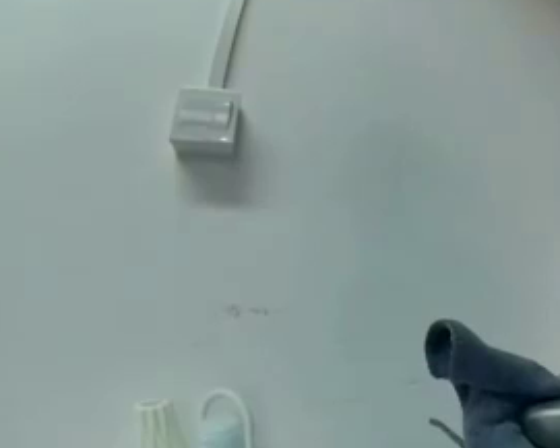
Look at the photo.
Could you estimate how far the cloth at (486,401) is from the camera? I need it in meters. 0.114 metres.
Give the depth of the surface at (391,349) relative to the camera. I need it in meters. 0.468 metres.
Let me check the distance from the surface at (246,360) to the cloth at (486,401). I need it in meters. 0.390 metres.
The surface at (474,292) is how far from the surface at (385,321)? I need it in meters. 0.198 metres.
what is distance between the surface at (391,349) and the surface at (406,323)
I need it in meters. 0.054 metres.
The surface at (406,323) — depth? I need it in meters. 0.480 metres.
